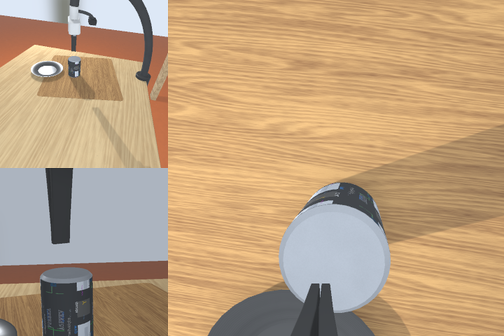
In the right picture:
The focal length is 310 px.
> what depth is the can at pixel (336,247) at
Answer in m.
0.200 m
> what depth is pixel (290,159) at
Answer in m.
0.308 m
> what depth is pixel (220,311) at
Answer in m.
0.329 m
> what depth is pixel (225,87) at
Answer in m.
0.306 m
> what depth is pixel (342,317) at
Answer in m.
0.304 m
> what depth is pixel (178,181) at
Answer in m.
0.318 m
